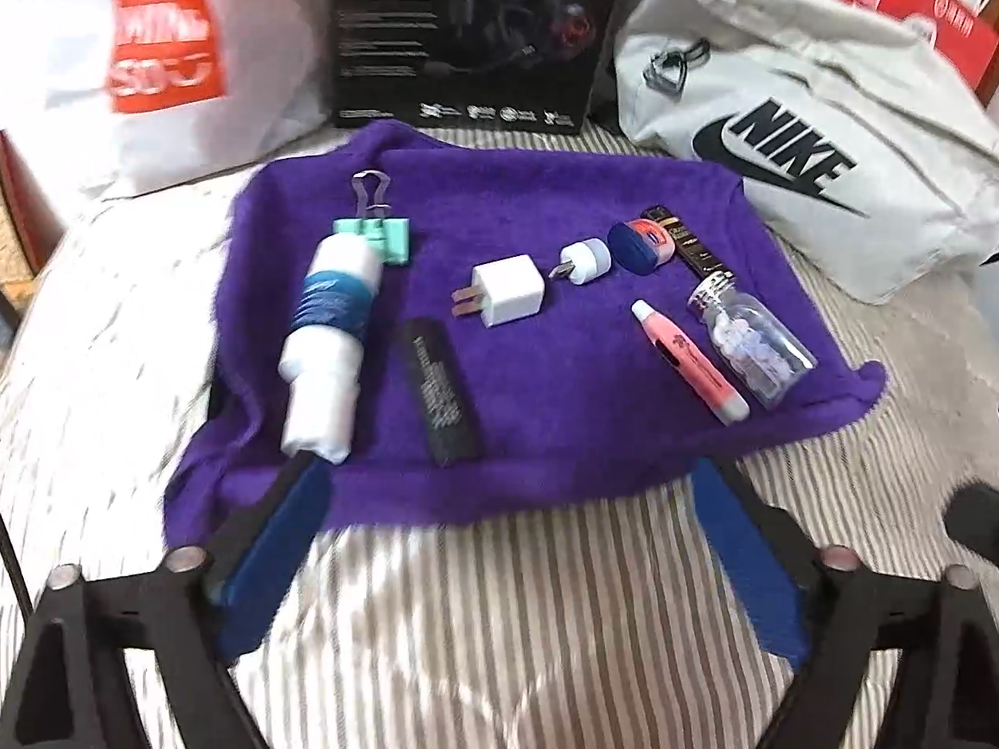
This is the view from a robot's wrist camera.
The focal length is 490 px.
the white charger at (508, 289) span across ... 3.2 cm
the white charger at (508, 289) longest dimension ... 4.9 cm
